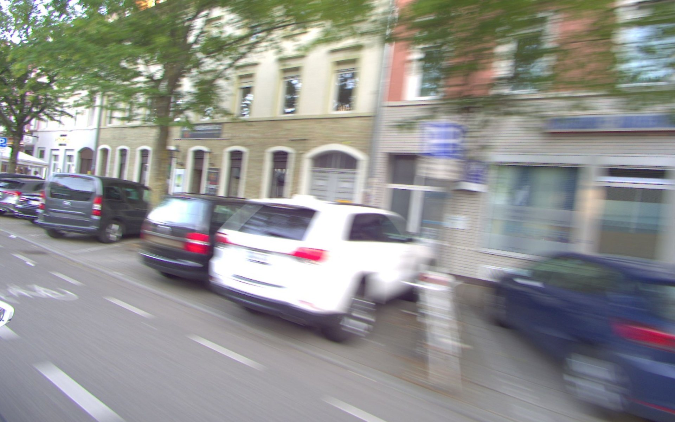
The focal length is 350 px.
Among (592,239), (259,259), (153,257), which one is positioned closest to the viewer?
(259,259)

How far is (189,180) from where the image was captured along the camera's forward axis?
1645cm

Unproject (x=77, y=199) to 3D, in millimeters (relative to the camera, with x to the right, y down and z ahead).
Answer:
(-6813, -511, 9027)

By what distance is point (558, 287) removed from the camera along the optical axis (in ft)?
13.7

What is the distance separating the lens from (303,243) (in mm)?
3930

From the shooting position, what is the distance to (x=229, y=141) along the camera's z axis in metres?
15.0

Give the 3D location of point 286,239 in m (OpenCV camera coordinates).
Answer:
(-0.59, 0.20, 3.91)

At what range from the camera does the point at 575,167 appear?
27.7 ft

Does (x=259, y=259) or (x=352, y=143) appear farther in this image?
(x=352, y=143)

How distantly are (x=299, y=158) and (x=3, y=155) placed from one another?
17089 millimetres

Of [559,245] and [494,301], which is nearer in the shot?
[494,301]

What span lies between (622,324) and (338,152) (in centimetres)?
994

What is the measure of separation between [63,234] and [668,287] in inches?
458

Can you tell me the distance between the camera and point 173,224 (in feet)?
19.0

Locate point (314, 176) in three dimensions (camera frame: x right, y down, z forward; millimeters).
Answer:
(-906, -1574, 12753)

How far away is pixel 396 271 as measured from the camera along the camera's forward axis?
550 centimetres

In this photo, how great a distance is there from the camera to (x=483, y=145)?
5049 millimetres

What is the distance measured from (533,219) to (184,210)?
27.0 feet

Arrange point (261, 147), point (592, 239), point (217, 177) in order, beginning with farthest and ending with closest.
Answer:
point (217, 177) > point (261, 147) > point (592, 239)

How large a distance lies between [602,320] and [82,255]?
378 inches

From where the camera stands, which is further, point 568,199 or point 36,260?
point 568,199

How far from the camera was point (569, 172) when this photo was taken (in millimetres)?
8640

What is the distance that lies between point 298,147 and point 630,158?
967 cm
